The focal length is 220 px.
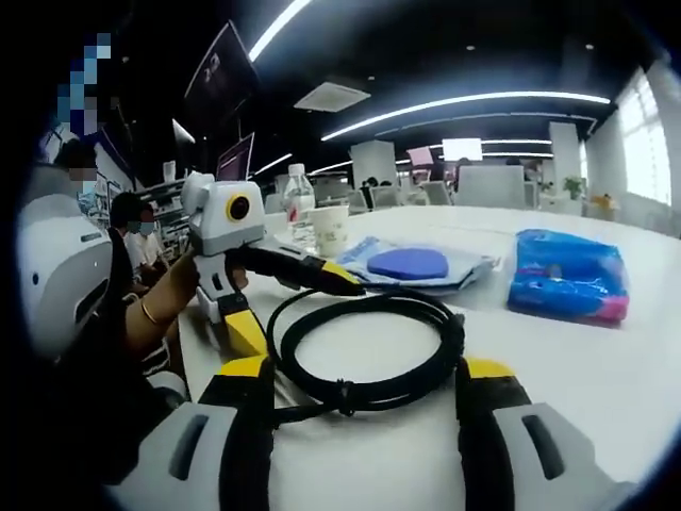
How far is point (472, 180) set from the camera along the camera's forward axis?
1.279m

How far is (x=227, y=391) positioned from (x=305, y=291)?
0.623 ft

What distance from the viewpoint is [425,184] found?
264.1 cm

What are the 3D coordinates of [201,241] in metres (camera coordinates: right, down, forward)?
(-0.146, -0.017, 0.170)

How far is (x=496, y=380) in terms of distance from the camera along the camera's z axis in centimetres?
7.1

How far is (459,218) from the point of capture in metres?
0.653

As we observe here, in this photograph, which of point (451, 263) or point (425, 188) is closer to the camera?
point (451, 263)

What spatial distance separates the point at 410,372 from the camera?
0.104 metres

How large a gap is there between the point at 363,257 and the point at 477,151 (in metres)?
3.504

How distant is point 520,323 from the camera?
0.473ft

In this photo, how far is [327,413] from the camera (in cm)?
10.0

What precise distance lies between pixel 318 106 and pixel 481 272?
13.376ft

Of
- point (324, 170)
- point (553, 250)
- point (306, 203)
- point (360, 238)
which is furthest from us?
point (324, 170)

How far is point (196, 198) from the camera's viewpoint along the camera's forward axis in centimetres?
17.0

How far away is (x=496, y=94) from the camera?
260.9cm

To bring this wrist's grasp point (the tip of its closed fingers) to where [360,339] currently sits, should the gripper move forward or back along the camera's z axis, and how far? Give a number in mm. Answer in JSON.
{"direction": "forward", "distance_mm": 37}

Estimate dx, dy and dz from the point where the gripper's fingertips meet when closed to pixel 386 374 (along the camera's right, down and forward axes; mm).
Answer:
(5, 15, -2)

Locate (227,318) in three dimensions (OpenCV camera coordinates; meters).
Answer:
(-0.091, 0.041, 0.131)

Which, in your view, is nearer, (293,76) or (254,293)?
(254,293)

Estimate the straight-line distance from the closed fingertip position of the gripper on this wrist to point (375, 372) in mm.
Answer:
15

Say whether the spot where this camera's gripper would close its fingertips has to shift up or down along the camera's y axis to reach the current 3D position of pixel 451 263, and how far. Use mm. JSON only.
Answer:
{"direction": "up", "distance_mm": 51}

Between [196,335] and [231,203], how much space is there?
0.447 feet

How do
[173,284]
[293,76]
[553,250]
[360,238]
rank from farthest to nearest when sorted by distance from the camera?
[293,76], [360,238], [173,284], [553,250]

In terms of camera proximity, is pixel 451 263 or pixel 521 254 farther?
pixel 451 263

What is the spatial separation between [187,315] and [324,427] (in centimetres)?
23.3

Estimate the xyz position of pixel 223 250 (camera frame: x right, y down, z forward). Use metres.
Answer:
(-0.131, -0.008, 0.188)

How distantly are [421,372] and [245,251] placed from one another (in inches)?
7.76
